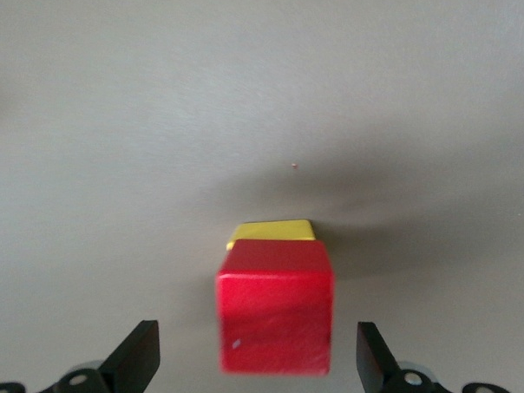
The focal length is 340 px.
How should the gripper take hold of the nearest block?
Center the fingers on either side of it and close them gently on its opposite faces.
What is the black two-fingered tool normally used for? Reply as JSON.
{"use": "gripping and picking up objects"}
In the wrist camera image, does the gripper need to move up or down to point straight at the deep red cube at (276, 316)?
In the gripper's camera frame, the direction toward the deep red cube at (276, 316) is up.
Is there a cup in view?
No, there is no cup in view.
